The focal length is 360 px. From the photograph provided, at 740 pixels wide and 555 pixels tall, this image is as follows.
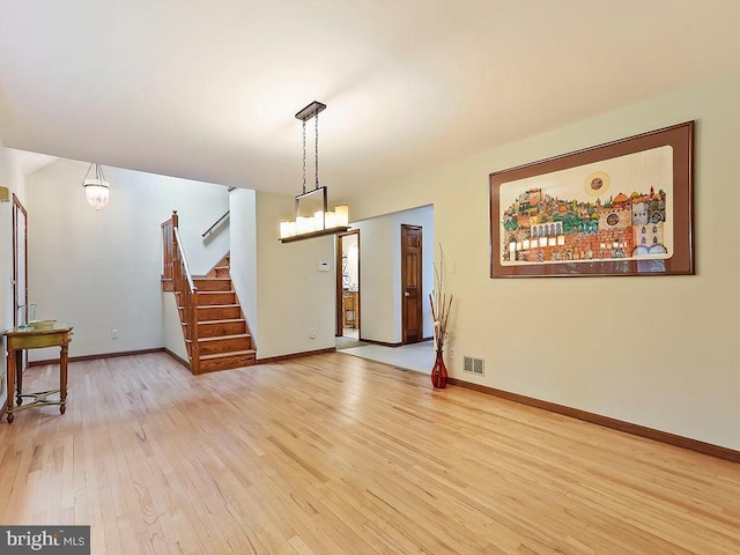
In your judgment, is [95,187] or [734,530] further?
[95,187]

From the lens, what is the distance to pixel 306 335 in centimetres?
595

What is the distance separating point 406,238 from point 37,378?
19.4 feet

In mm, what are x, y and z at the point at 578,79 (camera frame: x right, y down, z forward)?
(1448, -1376, 2475)

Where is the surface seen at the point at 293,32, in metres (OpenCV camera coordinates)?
(-0.42, -1.35, 1.97)

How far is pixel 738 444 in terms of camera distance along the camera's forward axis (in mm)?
2416

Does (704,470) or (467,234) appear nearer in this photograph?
(704,470)

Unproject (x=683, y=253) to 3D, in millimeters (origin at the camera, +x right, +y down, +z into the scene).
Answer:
(2306, -174, 2619)

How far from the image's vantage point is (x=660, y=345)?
275 cm

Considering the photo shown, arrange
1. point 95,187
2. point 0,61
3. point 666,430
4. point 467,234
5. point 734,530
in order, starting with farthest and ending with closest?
1. point 95,187
2. point 467,234
3. point 666,430
4. point 0,61
5. point 734,530

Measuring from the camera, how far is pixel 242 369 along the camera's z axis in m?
5.10

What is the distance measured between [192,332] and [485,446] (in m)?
4.03

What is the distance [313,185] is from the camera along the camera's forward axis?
518 centimetres

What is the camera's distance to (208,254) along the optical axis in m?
7.36

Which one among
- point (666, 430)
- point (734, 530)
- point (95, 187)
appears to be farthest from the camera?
point (95, 187)

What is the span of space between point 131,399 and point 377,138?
3.78 metres

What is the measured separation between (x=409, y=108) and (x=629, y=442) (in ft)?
10.2

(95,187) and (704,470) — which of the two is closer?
(704,470)

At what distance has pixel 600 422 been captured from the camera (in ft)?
9.98

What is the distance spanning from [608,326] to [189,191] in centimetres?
720

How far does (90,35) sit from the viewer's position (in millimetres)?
1960

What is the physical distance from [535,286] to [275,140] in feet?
9.59

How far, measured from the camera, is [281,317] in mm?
5680
